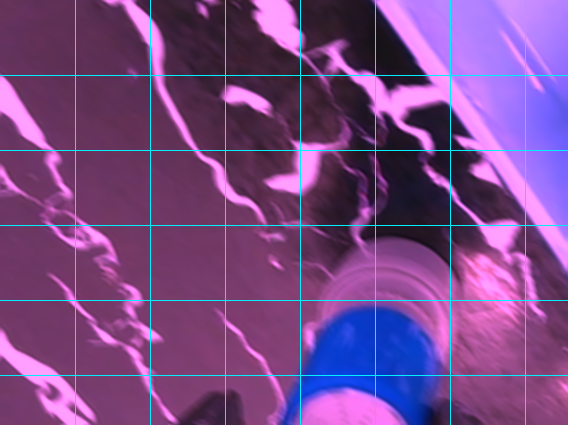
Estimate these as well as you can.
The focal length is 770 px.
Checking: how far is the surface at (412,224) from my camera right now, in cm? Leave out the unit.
18.6
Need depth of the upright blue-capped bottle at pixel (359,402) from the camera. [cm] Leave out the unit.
13.3
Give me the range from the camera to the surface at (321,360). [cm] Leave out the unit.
14.3
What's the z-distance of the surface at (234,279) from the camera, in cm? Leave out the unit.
20.5
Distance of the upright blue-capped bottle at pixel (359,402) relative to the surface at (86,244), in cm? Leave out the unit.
10.7
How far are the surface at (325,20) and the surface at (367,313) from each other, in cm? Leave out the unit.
6.7
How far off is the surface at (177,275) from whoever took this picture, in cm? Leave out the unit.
20.9
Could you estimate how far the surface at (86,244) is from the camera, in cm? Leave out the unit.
21.3
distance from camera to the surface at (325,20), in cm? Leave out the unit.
17.6
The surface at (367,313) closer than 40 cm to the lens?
Yes.
